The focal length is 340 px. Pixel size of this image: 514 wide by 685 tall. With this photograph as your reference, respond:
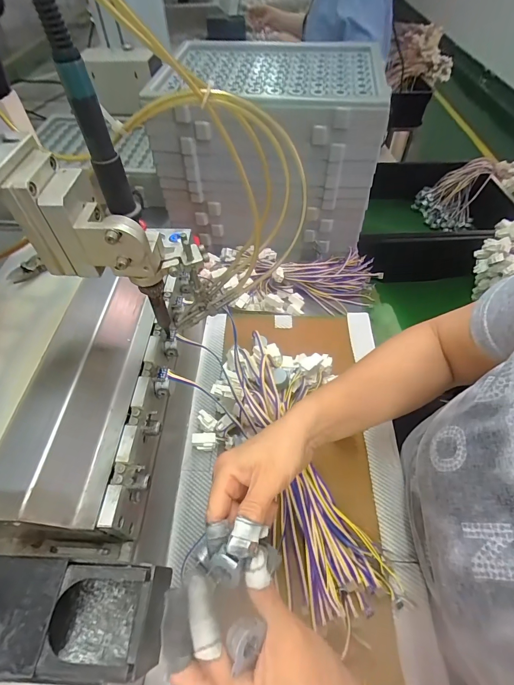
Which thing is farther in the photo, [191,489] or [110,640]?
[191,489]

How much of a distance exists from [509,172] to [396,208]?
1.307 feet

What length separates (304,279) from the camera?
0.65m

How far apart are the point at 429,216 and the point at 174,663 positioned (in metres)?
1.49

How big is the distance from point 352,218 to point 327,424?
519mm

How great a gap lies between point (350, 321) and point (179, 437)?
0.32 metres

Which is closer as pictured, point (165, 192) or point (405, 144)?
point (165, 192)

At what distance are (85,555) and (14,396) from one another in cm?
13.7

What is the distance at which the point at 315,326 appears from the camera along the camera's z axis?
0.57m

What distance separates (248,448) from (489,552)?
0.548 feet

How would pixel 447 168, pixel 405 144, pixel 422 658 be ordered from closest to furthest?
pixel 422 658 → pixel 447 168 → pixel 405 144

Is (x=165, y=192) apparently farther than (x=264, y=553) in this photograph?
Yes

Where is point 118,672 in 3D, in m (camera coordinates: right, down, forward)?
(-0.075, 0.177, 0.185)

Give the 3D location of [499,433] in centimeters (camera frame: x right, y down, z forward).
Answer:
(15.1, 5.7, 21.5)

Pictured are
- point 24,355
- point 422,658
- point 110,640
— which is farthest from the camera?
point 422,658

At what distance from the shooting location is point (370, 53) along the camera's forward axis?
0.68m

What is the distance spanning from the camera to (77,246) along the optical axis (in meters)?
0.22

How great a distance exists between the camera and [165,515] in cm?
39.0

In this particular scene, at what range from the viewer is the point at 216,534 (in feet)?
0.84

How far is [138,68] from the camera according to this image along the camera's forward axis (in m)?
0.89

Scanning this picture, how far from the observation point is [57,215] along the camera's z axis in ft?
0.67

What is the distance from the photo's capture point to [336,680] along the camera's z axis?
0.22 metres

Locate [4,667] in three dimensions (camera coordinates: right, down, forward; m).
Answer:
(-0.135, 0.173, 0.184)
